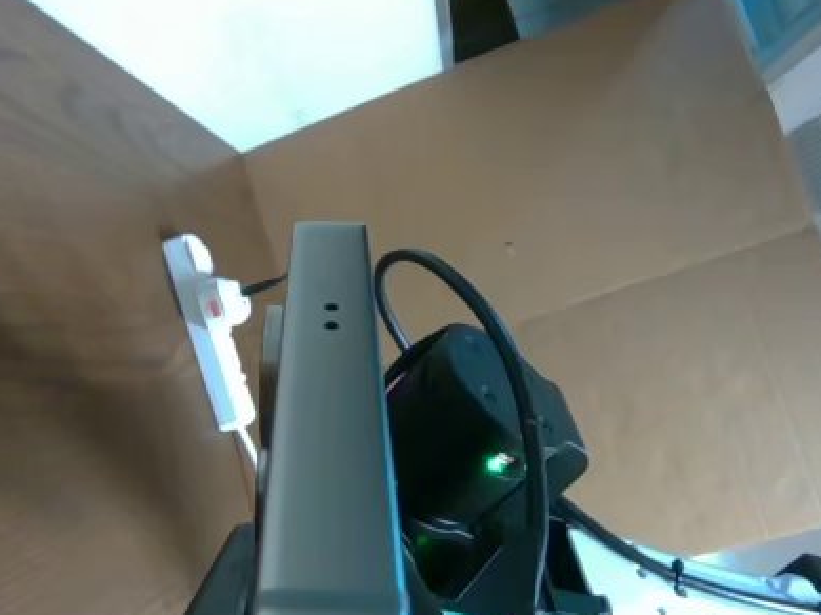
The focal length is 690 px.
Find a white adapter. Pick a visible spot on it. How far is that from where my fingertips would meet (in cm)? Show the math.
Where the fingertips would meet: pixel (328, 561), depth ≈ 9.5 cm
White adapter: pixel (215, 306), depth ≈ 69.3 cm
Forward = object depth − fingertip depth = 69.3 − 9.5 = 59.8 cm
Right of the fingertips ≈ -12.0 cm
Down from the fingertips ≈ -4.7 cm
Straight-line distance = √(forward² + right² + down²) = √(59.8² + (-12.0)² + (-4.7)²) = 61.2 cm
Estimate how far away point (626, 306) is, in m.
0.985
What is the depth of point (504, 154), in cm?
101.0
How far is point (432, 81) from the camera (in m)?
1.032
